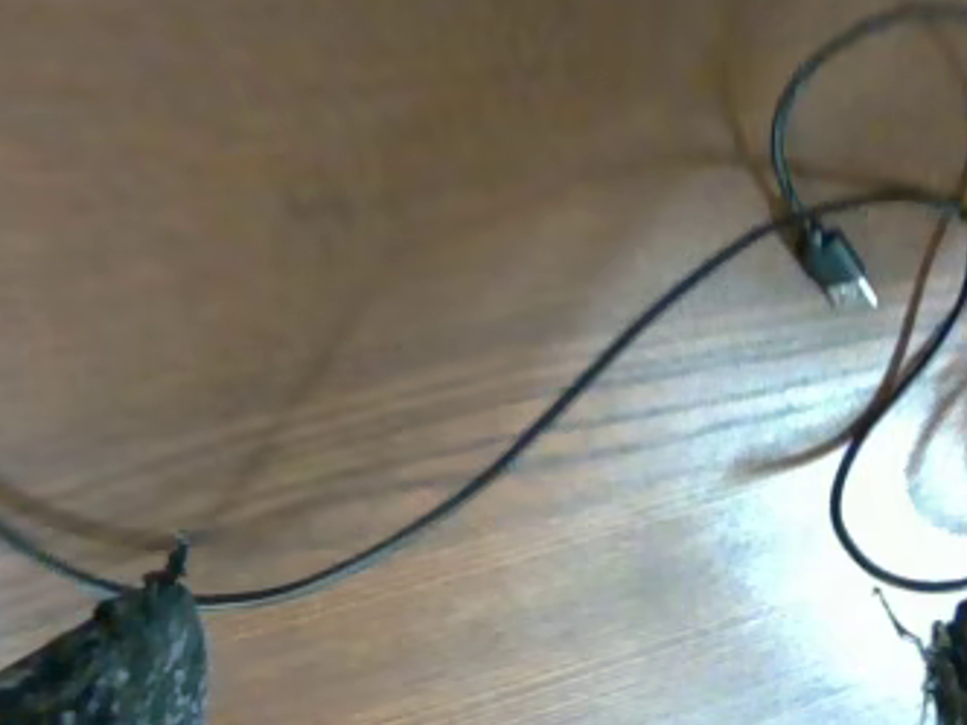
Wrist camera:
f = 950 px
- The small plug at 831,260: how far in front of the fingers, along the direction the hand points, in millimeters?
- about 198 millimeters
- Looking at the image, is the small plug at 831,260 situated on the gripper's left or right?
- right
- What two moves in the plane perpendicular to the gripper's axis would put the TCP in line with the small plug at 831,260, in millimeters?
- 75 millimeters right / 43 millimeters down
